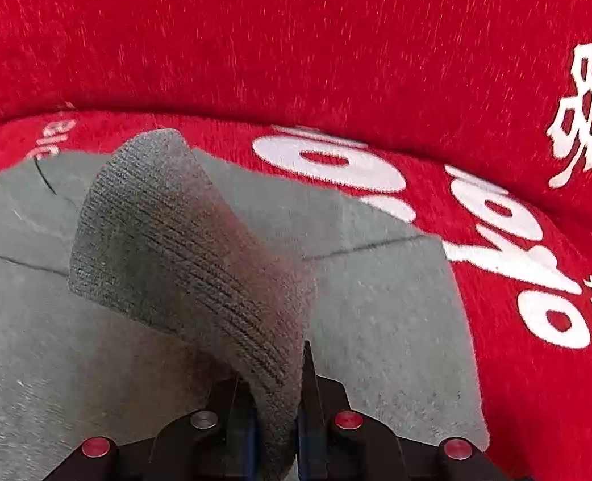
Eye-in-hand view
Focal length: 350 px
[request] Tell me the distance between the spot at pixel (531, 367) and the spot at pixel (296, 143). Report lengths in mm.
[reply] The distance is about 279 millimetres.
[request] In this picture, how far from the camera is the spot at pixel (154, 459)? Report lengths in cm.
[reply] Roughly 5.9 centimetres.
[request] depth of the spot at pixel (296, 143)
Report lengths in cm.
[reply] Close to 31.8 centimetres.
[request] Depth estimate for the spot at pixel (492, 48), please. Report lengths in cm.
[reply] Roughly 23.3 centimetres.
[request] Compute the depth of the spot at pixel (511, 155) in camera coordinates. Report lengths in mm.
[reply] It's about 312 millimetres away.
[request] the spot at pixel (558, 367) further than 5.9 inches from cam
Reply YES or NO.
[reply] YES.
